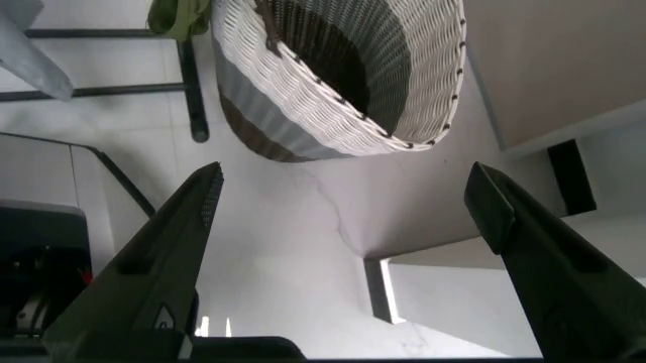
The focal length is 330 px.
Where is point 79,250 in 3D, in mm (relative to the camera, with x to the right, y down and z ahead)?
(-359, 103, 486)

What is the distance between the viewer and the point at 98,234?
47.7cm

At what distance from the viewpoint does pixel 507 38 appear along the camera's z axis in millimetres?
1034

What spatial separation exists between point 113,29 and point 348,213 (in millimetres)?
734

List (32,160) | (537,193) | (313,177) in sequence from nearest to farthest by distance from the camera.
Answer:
1. (32,160)
2. (313,177)
3. (537,193)

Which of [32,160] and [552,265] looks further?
[32,160]

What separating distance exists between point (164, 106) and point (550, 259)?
0.83 meters

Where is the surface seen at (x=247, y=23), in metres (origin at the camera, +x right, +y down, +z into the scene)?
(-0.093, -0.201, 0.418)

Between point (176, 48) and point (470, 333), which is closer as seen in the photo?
point (470, 333)

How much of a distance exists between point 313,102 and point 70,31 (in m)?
0.68

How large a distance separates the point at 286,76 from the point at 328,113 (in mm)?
75

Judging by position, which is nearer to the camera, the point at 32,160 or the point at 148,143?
the point at 32,160

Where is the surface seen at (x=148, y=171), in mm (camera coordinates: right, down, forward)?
(-394, -23, 753)

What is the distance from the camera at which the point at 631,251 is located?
401 mm

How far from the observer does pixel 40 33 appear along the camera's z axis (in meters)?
0.73

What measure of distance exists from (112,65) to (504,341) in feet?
3.13

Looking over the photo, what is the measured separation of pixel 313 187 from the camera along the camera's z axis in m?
0.87

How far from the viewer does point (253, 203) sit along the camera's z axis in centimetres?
81.4

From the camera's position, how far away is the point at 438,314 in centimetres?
60.3

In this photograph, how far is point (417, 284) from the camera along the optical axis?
2.165 feet

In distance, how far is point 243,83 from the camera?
549 mm

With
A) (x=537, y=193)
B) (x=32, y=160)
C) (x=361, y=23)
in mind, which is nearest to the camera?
(x=32, y=160)

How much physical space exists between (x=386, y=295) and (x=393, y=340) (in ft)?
0.60
